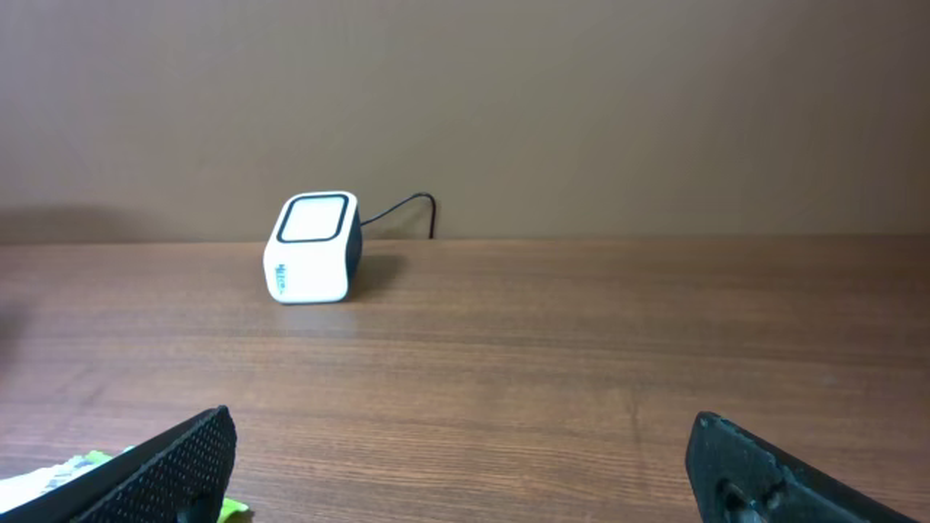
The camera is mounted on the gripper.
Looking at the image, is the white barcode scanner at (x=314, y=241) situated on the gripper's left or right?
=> left
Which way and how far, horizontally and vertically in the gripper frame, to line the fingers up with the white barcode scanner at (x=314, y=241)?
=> left 15.6 centimeters, then down 11.7 centimeters
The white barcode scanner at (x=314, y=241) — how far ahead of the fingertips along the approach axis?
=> 38.6 centimeters
